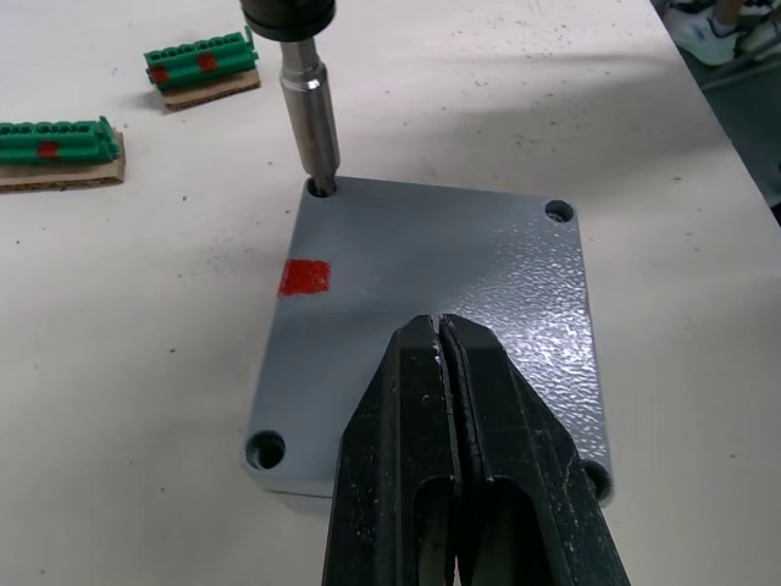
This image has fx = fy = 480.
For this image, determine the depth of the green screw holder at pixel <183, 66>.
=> 0.207m
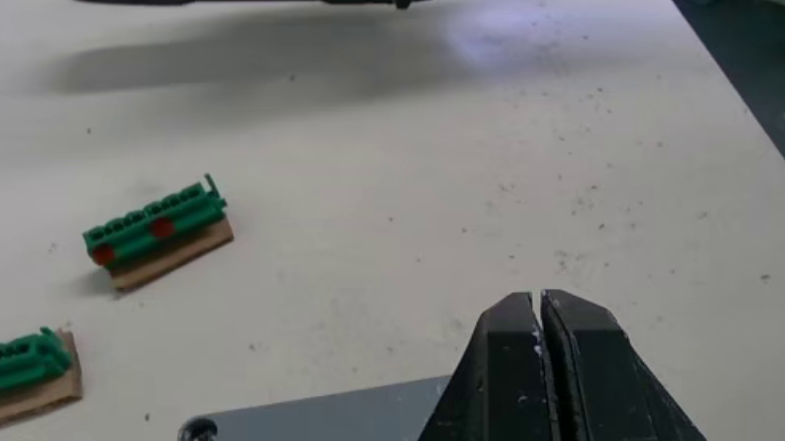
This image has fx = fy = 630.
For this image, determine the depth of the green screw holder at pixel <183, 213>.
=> 0.226m
